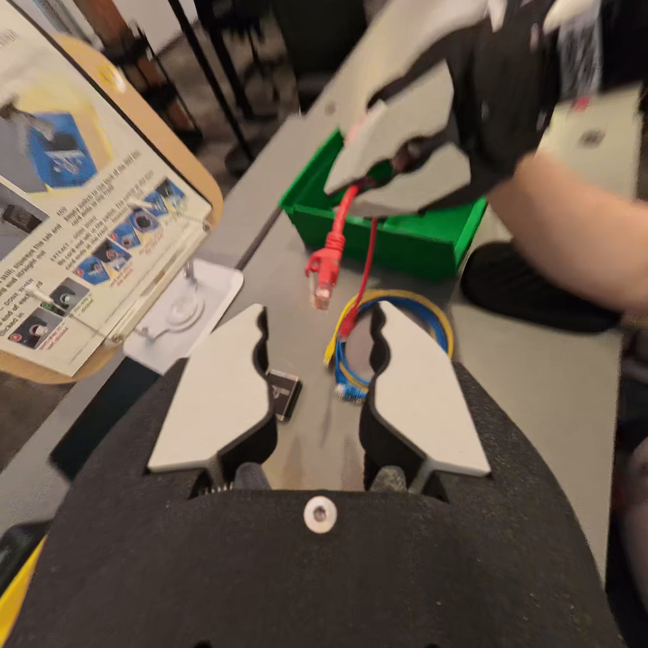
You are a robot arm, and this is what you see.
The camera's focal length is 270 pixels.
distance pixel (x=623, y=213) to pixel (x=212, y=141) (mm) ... 2847
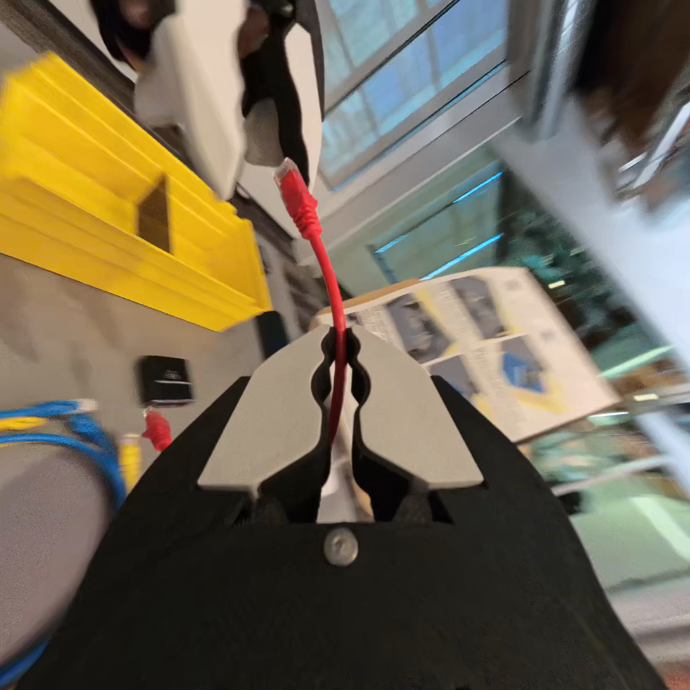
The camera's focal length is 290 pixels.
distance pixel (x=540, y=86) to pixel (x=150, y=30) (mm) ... 3470
